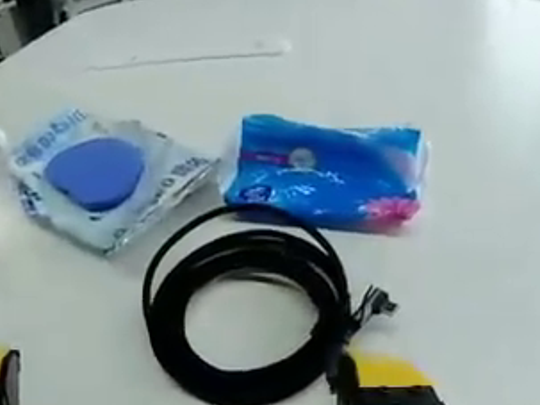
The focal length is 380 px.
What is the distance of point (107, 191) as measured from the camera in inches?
10.47

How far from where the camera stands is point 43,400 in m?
0.15

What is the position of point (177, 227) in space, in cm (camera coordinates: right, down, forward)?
(-6.2, 1.7, 24.8)

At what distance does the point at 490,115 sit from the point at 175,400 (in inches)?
14.40

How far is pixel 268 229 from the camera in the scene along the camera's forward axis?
22.7 cm

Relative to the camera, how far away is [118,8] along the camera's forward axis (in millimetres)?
955

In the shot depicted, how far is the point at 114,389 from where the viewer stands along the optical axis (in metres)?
0.16

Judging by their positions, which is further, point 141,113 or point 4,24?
point 4,24

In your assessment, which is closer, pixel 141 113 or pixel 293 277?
pixel 293 277

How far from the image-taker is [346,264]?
0.712ft

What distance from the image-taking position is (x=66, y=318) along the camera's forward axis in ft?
0.64

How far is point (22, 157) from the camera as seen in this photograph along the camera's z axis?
0.31m

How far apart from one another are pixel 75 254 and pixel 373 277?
196 millimetres

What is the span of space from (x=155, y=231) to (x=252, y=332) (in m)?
0.10

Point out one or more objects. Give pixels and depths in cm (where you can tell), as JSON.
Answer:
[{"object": "cable", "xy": [248, 302]}, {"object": "blue packet", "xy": [327, 172], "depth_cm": 26.2}]

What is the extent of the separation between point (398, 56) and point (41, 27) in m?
3.65

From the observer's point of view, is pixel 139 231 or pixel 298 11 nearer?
pixel 139 231

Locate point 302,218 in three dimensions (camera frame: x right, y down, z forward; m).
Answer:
(0.021, 0.010, 0.242)
